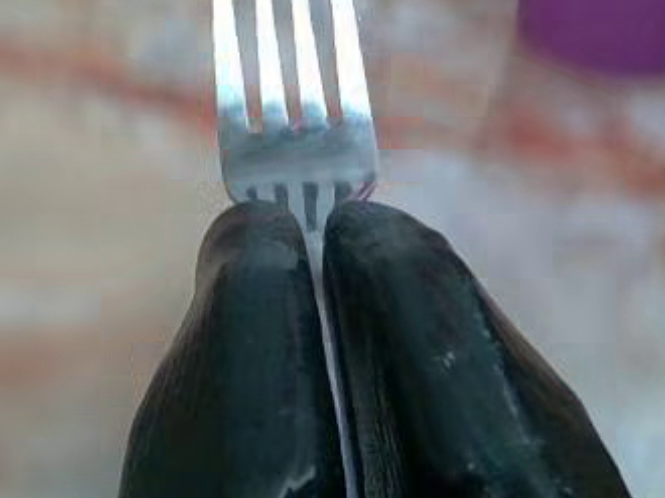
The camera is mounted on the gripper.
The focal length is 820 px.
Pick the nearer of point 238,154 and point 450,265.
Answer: Point 450,265
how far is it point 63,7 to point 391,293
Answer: 0.222 metres
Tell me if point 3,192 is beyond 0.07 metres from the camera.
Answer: Yes
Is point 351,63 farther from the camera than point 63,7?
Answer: No
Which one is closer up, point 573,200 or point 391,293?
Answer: Point 391,293
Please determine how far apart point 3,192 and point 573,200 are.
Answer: 0.132 metres
